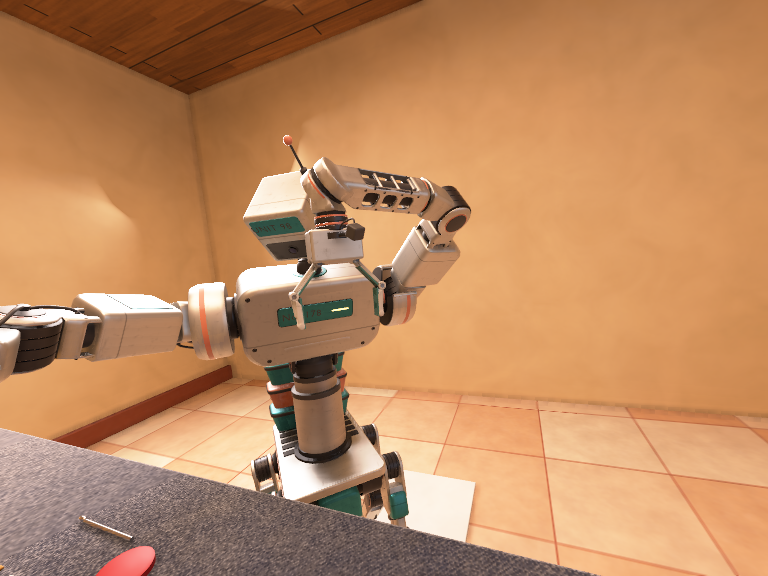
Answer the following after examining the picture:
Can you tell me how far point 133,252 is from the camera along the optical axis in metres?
2.768

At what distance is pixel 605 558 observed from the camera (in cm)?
119.7

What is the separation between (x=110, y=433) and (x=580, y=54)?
14.029 feet

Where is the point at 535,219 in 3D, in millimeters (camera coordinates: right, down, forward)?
(1062, -480, 2274)

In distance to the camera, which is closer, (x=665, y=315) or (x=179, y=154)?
(x=665, y=315)

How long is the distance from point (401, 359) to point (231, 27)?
9.565 ft

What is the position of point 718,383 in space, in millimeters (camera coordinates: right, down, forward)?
(2074, 592, 2011)

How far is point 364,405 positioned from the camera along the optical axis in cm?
261.9

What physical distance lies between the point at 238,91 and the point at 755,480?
4.424m

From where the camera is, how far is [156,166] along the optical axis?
9.790ft

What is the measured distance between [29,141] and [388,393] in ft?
10.369

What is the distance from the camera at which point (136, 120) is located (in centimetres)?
284.4

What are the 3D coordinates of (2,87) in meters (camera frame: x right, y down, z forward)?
(-2.470, -1.298, 2.100)

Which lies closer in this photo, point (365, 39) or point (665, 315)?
point (665, 315)

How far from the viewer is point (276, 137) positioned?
298.4 cm

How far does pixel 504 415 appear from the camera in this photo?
2.261 m

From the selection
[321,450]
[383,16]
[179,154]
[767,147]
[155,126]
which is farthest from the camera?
[179,154]

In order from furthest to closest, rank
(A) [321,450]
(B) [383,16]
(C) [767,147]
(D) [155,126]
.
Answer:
(D) [155,126]
(B) [383,16]
(C) [767,147]
(A) [321,450]

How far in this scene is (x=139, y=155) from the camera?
2852mm

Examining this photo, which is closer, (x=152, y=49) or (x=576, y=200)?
(x=576, y=200)

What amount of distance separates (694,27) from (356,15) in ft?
7.034

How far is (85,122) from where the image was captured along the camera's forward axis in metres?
2.502

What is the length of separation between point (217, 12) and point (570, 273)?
3081 mm
